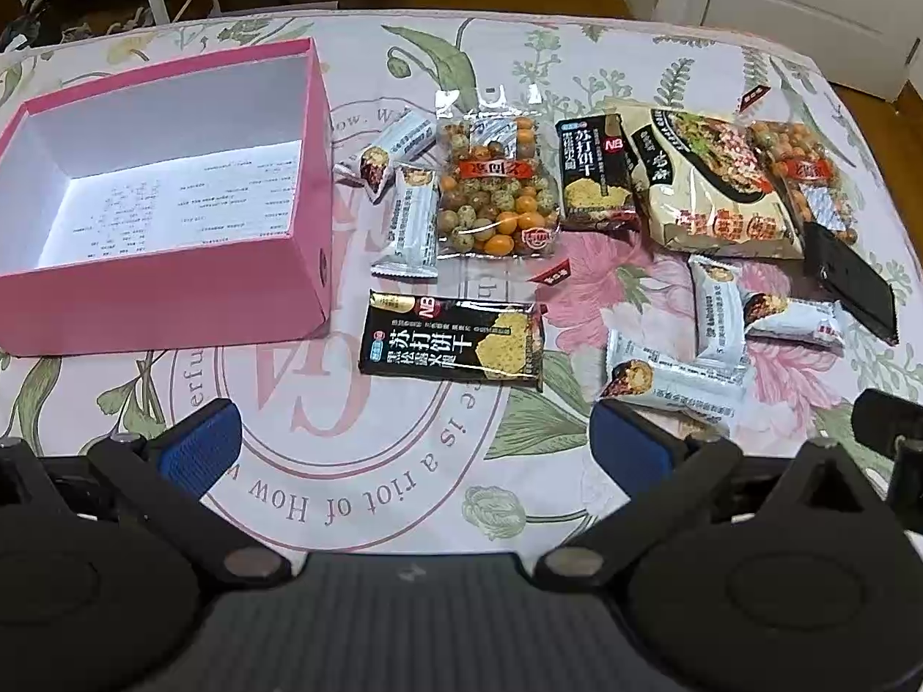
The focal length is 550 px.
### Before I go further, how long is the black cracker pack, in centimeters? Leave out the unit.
11.7

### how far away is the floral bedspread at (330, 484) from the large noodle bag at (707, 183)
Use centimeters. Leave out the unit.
35.1

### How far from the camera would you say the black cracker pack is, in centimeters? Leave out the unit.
35.0

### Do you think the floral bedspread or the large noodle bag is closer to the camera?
floral bedspread

